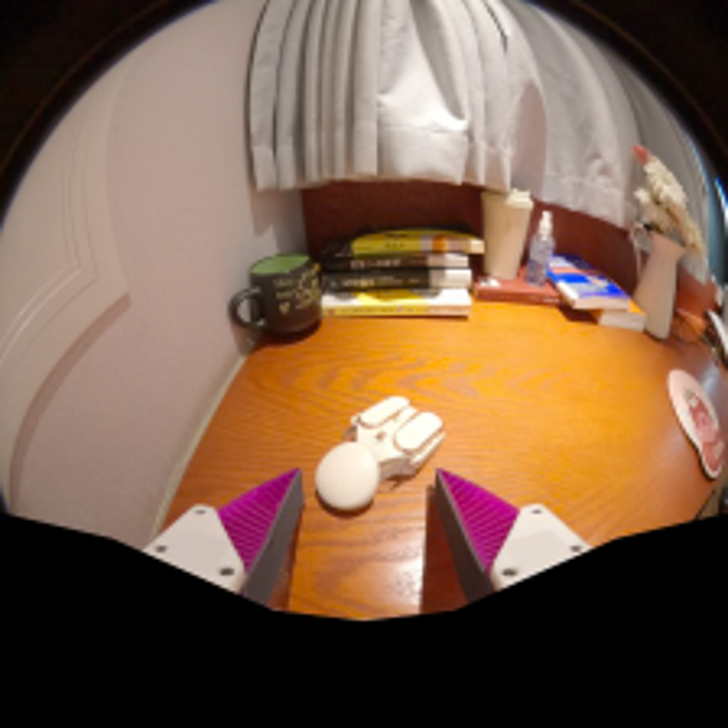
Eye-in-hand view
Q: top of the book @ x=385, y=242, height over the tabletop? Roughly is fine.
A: ~95 mm.
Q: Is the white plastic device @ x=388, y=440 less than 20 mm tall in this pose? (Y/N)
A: N.
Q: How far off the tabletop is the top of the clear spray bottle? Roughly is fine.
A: ~147 mm.
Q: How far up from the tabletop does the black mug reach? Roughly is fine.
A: ~99 mm.
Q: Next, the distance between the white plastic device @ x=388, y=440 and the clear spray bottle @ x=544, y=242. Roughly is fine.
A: ~406 mm.
